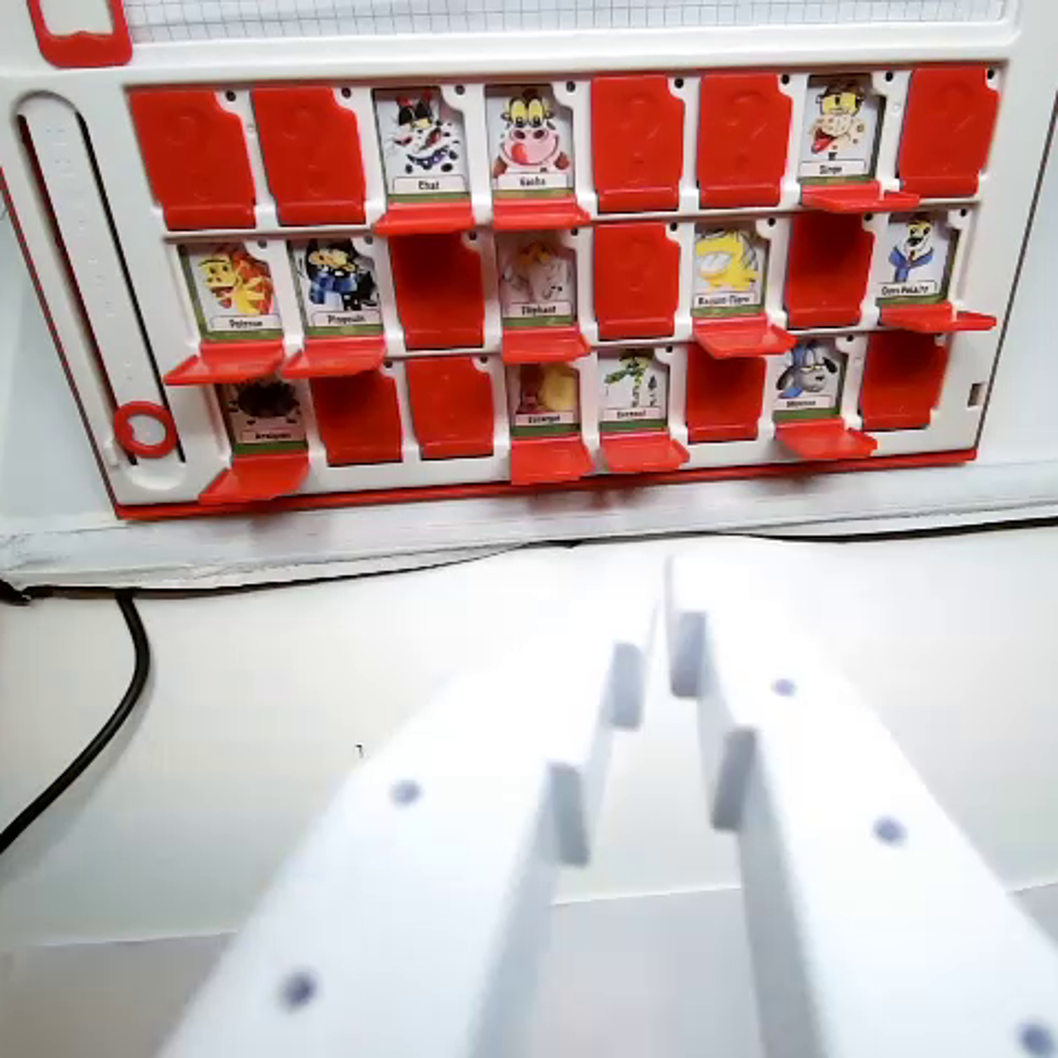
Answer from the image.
From this photo, how wide is the sixth card @ column 739, row 137? Tell me briefly.

0.027 m

Find the distance between the picture card @ column 838, row 131 and the camera. Answer in a sentence.

The depth is 0.238 m.

distance camera the sixth card @ column 739, row 137
Answer in a sentence.

I'd say 0.229 m.

